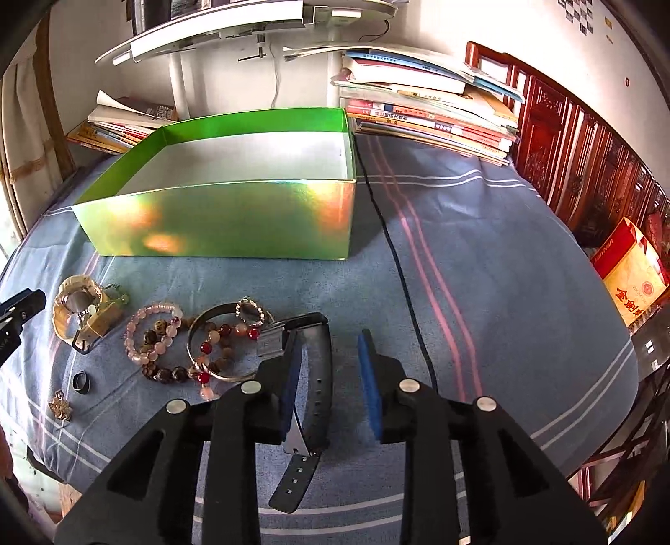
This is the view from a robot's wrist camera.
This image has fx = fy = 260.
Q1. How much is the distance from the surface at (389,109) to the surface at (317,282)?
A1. The actual distance between the surface at (389,109) and the surface at (317,282) is close to 29.5 cm.

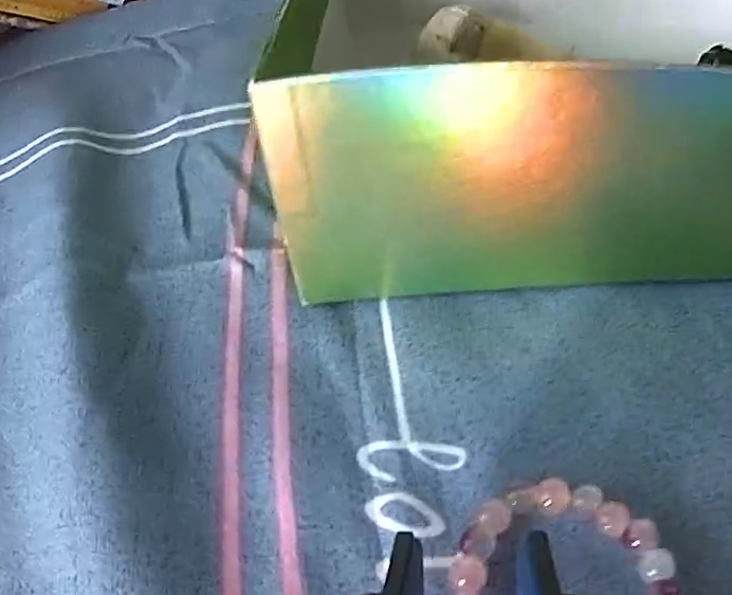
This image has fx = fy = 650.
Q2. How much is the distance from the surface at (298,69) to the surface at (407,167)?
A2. The actual distance between the surface at (298,69) and the surface at (407,167) is close to 6.3 cm.

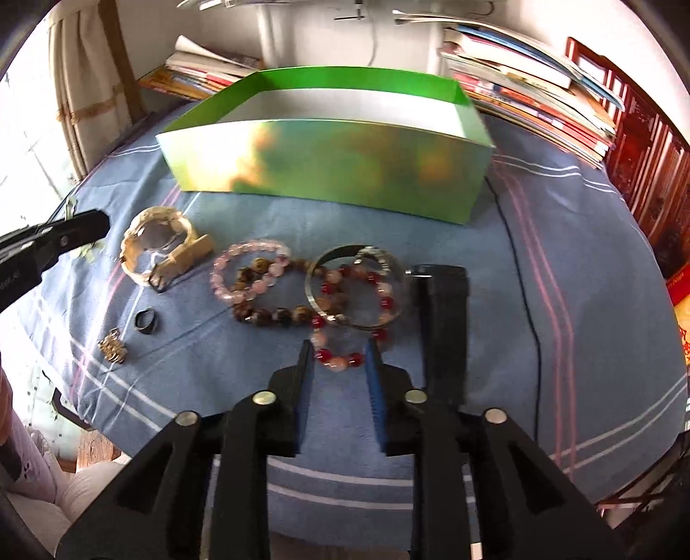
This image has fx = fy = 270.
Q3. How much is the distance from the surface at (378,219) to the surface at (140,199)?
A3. The actual distance between the surface at (378,219) and the surface at (140,199) is close to 27.5 cm.

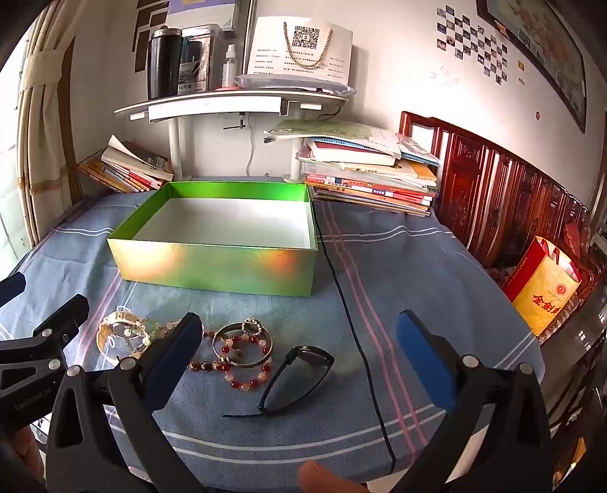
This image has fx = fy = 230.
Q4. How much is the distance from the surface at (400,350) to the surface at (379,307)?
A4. The actual distance between the surface at (400,350) and the surface at (379,307) is close to 6.7 cm.

